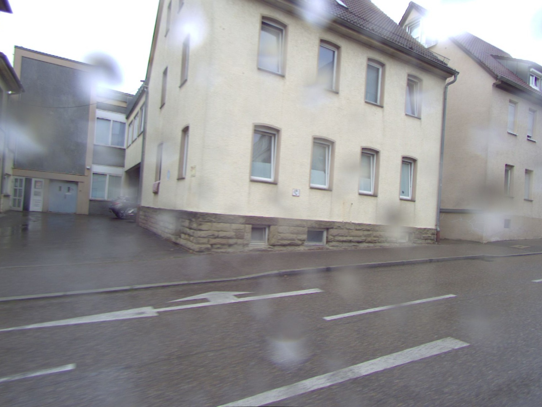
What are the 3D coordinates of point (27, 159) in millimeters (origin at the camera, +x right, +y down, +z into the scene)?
(-15813, -2710, 21451)

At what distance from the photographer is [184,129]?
10768 millimetres

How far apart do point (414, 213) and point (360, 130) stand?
13.3ft

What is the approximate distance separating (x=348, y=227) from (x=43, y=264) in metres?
8.67

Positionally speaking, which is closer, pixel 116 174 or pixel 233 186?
pixel 233 186

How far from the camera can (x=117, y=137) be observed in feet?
79.4

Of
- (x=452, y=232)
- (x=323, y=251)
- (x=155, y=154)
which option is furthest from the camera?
(x=452, y=232)

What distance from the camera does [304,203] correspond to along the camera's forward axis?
10482 millimetres

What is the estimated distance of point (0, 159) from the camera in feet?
59.7

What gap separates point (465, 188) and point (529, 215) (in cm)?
469

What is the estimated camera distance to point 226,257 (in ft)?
29.3

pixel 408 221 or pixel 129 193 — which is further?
pixel 129 193

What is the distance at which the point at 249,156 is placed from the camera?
9.51m

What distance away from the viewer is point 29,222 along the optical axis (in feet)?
70.8

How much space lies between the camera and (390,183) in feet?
40.8

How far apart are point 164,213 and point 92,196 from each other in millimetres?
14685

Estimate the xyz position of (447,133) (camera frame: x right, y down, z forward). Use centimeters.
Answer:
(900, -342, 1716)

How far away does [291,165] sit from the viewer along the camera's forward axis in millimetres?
10190

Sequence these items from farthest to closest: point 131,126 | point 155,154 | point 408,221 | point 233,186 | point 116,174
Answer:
point 116,174 → point 131,126 → point 155,154 → point 408,221 → point 233,186

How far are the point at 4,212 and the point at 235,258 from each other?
50.6 ft

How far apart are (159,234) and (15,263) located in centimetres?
557

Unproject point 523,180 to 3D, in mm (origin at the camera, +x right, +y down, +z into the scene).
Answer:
(13301, -1143, 17812)

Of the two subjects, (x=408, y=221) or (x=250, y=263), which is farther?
(x=408, y=221)
